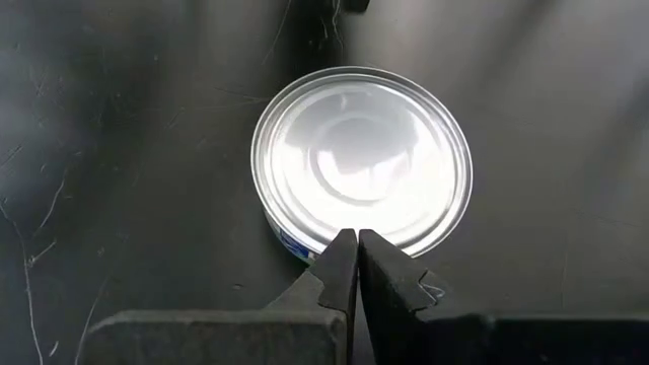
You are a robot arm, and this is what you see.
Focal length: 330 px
Q1. Guess how far point column 309, row 89 is from the lens.
A1. 12.5 cm.

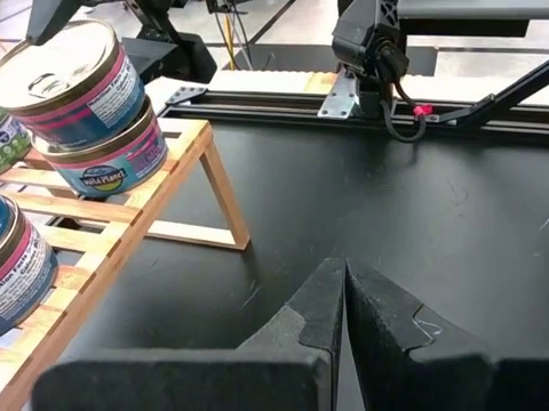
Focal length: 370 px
Q2. Guess how far point column 452, row 113 is from the lens.
A2. 51.0 cm.

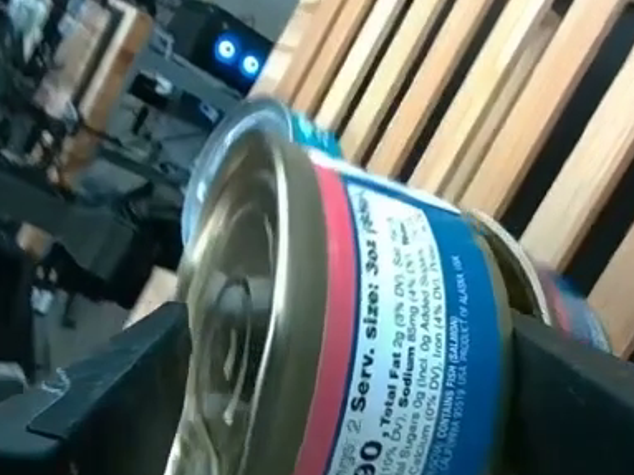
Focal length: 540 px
Q3. Guess how far point column 441, row 368 is from the lens.
A3. 8.5 cm.

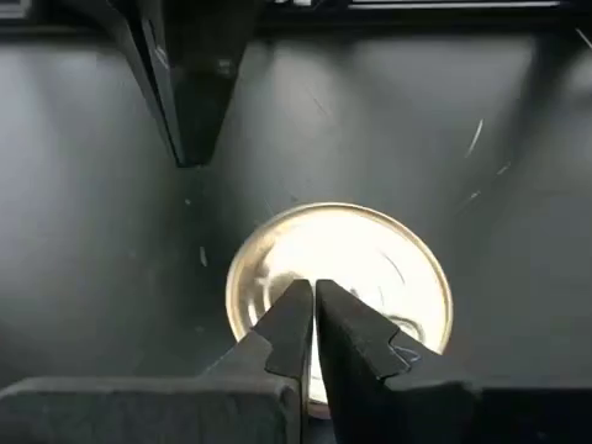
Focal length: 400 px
Q4. Guess how far point column 551, row 105 is from the lens.
A4. 28.5 cm.

